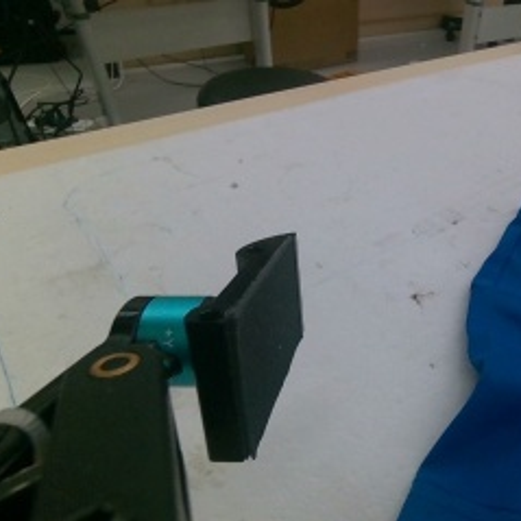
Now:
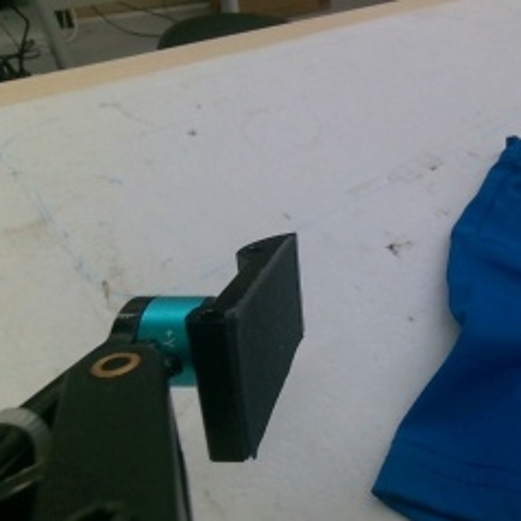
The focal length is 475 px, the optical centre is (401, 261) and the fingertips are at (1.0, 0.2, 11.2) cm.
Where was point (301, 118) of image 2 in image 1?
[333, 173]
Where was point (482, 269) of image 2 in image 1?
[500, 319]
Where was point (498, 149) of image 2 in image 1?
[516, 205]
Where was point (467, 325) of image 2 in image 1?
[485, 373]
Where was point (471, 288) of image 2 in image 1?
[490, 338]
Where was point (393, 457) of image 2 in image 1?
[414, 497]
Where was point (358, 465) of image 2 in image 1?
[381, 502]
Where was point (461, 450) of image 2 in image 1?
[478, 492]
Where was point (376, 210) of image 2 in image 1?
[401, 261]
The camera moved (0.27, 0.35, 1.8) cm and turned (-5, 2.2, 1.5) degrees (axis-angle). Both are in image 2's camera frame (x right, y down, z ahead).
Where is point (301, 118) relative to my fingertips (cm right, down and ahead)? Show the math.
Same point in image 1: (333, 173)
Lens distortion: small
Corrected for the turn = (333, 173) rotated by (5, -2.2, -1.5) degrees = (310, 131)
Parallax in y = 131 − 118 = 13 px
Pixels from centre = 131 − 261 = -130 px
Depth = (focal length × move down − pixels from centre × move ahead) / parallax = (475 × 0.35 − (-130) × 1.8) / 13 = (166.25 − (-234)) / 13 = 400.25 / 13 = 30.8 cm
Right of the camera = (x − centre x) × depth / focal length = (301 − 401) × 30.8 / 475 = -6.5 cm
Down from the camera = (y − centre y) × depth / focal length = (118 − 261) × 30.8 / 475 = -9.3 cm
From the fingertips = (right, down, depth) − fingertips = (-6.5, -9.3, 30.8) − (1.0, 0.2, 11.2) = (-7.5, -9.5, 19.6) cm
If I closed now, would that point be between the fingertips? no
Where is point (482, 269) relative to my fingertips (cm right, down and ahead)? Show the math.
Same point in image 1: (500, 319)
Lens distortion: small
Corrected for the turn = (500, 319) rotated by (5, -2.2, -1.5) degrees = (481, 275)
Parallax in y = 275 − 269 = 6 px, too small to triangulate
Depth by eye ≈ 22.2 cm
Right of the camera = (x − centre x) × depth / focal length = (482 − 401) × 22.2 / 475 = 3.8 cm
Down from the camera = (y − centre y) × depth / focal length = (269 − 261) × 22.2 / 475 = 0.4 cm
From the fingertips = (right, down, depth) − fingertips = (3.8, 0.4, 22.2) − (1.0, 0.2, 11.2) = (2.8, 0.2, 11.0) cm
If I closed now, would that point be between the fingertips? no
